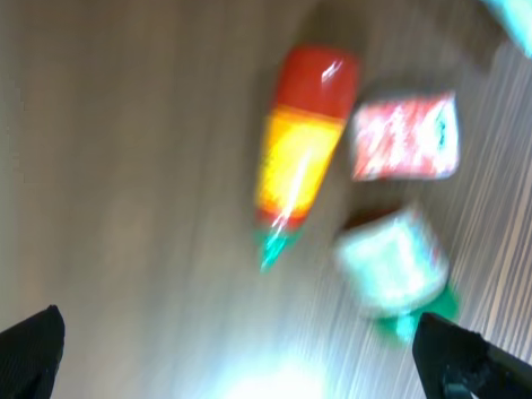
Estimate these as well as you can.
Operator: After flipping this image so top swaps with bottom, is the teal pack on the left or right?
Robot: Right.
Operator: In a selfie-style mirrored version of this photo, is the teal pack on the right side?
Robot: No.
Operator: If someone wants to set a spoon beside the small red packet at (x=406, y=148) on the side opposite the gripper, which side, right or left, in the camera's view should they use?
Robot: Right.
